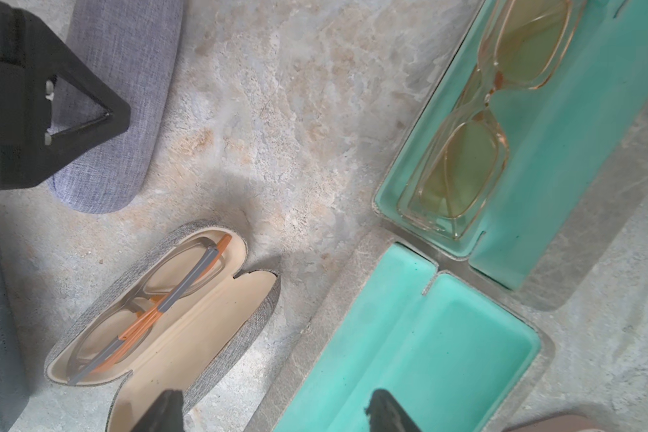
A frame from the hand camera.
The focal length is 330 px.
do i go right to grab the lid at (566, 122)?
yes
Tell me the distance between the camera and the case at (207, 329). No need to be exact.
245 millimeters
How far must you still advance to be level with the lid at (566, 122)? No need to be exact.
106 millimeters
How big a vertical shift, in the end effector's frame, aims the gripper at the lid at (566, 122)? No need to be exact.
up by 51 millimeters
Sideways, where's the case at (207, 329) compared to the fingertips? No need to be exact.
left by 52 millimeters
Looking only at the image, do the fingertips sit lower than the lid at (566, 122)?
yes
